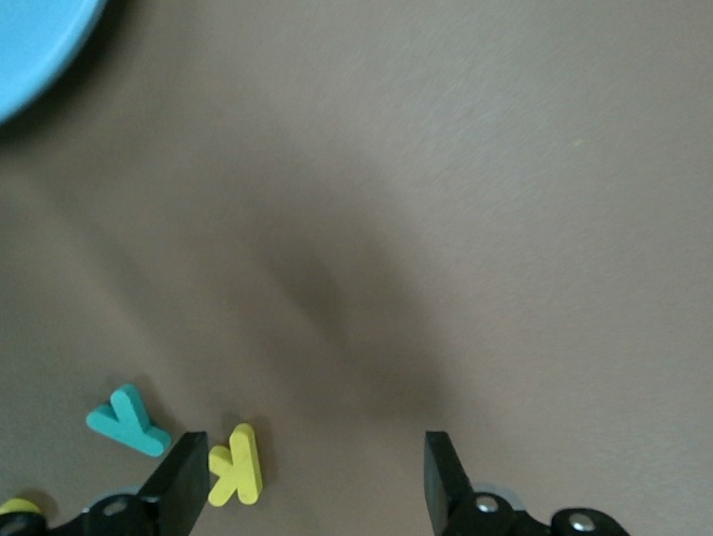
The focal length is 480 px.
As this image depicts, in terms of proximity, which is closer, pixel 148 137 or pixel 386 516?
pixel 148 137

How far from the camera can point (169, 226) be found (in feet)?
0.62

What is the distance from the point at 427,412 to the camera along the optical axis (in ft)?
0.65

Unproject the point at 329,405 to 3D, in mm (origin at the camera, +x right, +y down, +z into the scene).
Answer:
(-11, 57, 200)

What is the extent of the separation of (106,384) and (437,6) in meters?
0.20

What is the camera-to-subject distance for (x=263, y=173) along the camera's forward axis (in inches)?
7.26

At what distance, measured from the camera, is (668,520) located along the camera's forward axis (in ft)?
0.67

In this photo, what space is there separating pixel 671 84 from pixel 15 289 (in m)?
0.27

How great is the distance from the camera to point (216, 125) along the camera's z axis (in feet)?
0.60

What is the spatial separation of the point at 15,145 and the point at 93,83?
41 millimetres

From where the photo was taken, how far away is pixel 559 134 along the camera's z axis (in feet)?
0.58

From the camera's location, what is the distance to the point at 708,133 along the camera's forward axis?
176 mm

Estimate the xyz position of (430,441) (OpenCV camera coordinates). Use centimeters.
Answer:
(2.3, 5.3, 14.6)

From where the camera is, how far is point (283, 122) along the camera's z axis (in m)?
0.18

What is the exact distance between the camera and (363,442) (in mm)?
203

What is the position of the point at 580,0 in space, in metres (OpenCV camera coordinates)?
(0.079, -0.094, 0.170)

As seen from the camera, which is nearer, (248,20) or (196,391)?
(248,20)

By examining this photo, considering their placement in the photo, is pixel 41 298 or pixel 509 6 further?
pixel 41 298

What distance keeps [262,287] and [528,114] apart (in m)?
0.12

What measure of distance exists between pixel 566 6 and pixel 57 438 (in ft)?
0.88

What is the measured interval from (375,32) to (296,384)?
14.0 cm
